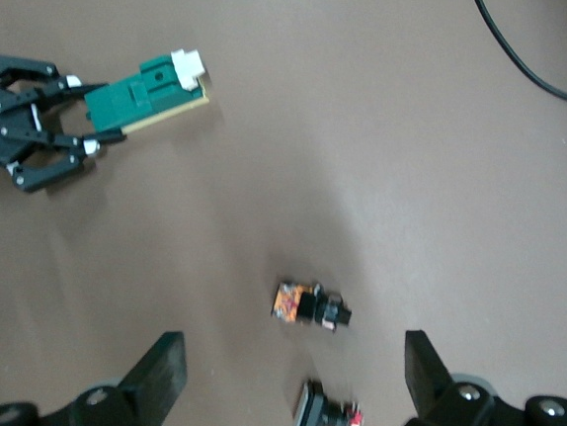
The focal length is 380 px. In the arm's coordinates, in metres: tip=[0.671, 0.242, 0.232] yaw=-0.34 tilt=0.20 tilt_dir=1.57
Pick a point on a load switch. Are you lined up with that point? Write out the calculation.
Load switch: at (148, 90)
Spot straight below the gripper: (322, 278)
Gap right in the picture ≈ -0.168 m
Gap up in the picture ≈ 0.192 m
Picture right, in the arm's axes = (cos(yaw), sin(yaw)) = (cos(-0.34), sin(-0.34)) = (0.943, -0.333)
Picture up, in the arm's axes = (-sin(yaw), cos(yaw)) = (0.333, 0.943)
Move = gap right × picture right + gap up × picture up = -0.168 × (0.943, -0.333) + 0.192 × (0.333, 0.943) = (-0.094, 0.237) m
New position = tip + move = (0.671, 0.242) + (-0.094, 0.237) = (0.577, 0.479) m
Distance to move = √((-0.094)² + 0.237²) = 0.255 m
Lined up (within 0.02 m)? 0.255 ≥ 0.02, so no
